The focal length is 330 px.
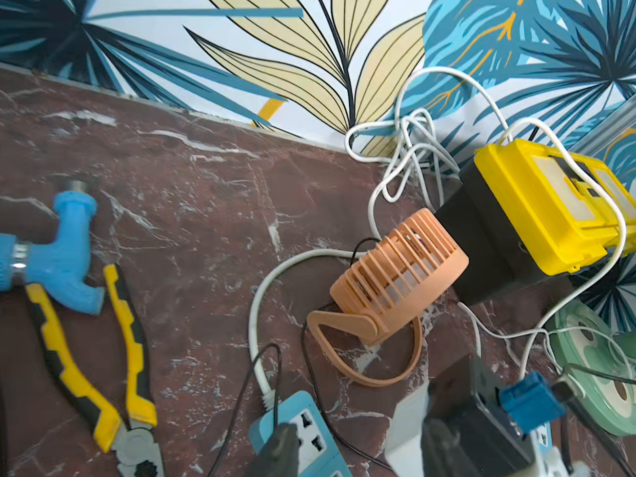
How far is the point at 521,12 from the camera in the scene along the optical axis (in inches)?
17.24

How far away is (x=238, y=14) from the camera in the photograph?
38.3 centimetres

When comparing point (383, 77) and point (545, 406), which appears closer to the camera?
point (545, 406)

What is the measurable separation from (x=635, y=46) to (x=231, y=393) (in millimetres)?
792

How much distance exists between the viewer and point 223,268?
13.43 inches

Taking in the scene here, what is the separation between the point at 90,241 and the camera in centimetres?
30.7

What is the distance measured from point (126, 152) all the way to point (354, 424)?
1.131ft

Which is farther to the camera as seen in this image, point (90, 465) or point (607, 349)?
point (607, 349)

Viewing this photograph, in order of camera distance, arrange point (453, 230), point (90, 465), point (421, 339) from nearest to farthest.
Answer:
point (90, 465) < point (421, 339) < point (453, 230)

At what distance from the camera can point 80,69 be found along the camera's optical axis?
0.403 metres

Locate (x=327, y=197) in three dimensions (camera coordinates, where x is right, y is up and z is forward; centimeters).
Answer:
(1.6, 5.3, 45.9)

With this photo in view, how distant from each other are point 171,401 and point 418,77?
0.488 meters

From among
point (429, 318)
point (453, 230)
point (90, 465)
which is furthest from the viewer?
point (453, 230)

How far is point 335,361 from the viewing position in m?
0.328

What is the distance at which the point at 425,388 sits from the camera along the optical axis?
13.4 cm

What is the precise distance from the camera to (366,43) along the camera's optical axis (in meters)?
0.435

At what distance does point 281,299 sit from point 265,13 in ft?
0.982

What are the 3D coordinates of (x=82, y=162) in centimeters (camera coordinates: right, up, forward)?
(-21.9, 6.7, 34.3)

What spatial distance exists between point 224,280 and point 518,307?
0.472m

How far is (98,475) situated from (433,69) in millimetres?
554

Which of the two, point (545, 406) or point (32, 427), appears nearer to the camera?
point (545, 406)

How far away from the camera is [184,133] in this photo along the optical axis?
0.414 m

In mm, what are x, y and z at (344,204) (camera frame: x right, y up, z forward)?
(40, 44, 466)
